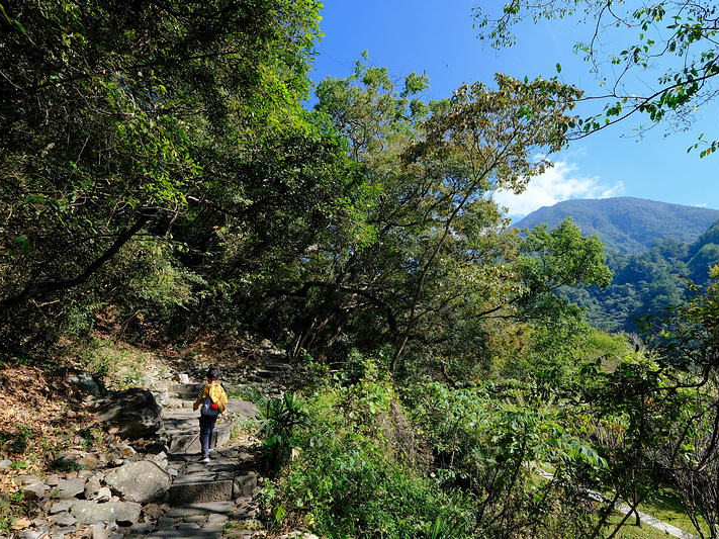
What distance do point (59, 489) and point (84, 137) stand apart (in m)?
4.10

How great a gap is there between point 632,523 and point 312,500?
11.7m

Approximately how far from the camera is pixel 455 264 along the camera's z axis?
1027 centimetres

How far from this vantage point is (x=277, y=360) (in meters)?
13.8

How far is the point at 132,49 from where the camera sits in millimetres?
3871

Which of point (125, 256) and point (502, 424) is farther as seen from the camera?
point (125, 256)

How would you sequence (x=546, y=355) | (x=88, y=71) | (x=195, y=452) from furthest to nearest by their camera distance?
(x=546, y=355), (x=195, y=452), (x=88, y=71)

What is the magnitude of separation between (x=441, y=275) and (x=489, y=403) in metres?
6.50

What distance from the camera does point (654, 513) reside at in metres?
9.51

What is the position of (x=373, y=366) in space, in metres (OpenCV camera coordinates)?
(0.32, 2.13, 7.34)

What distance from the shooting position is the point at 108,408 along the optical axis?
18.7 feet

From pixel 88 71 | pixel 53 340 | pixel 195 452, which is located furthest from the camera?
pixel 53 340

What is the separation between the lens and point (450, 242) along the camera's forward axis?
1332 centimetres

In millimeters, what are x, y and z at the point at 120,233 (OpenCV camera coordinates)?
(-3791, -583, 5414)

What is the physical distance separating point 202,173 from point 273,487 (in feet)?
17.4

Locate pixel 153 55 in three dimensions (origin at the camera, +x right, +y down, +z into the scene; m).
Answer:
(-2.82, -2.95, 4.65)

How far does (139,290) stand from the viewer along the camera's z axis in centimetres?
757

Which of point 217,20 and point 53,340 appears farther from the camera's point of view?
point 53,340

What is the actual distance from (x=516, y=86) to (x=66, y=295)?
415 inches

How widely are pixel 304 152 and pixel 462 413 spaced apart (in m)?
5.39

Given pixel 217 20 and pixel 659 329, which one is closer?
pixel 659 329

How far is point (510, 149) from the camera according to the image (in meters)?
8.78

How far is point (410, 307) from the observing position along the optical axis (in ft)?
44.8
